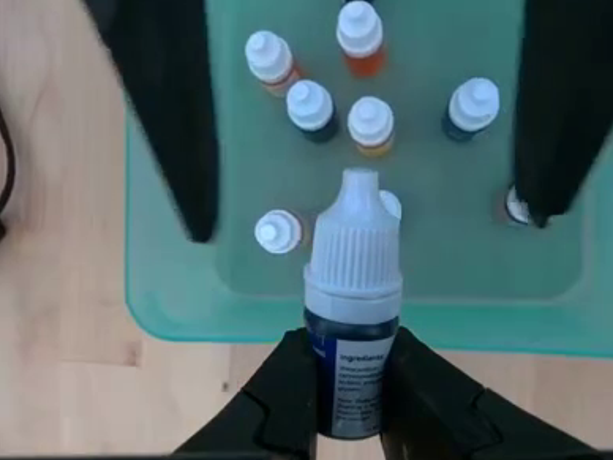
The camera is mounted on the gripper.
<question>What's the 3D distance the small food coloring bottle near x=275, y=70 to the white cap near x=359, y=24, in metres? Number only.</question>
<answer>0.037</answer>
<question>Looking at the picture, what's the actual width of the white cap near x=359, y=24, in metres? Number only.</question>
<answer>0.017</answer>
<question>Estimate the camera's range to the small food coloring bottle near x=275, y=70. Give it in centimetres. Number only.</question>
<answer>20.6</answer>
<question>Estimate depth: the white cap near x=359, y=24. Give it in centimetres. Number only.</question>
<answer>19.1</answer>
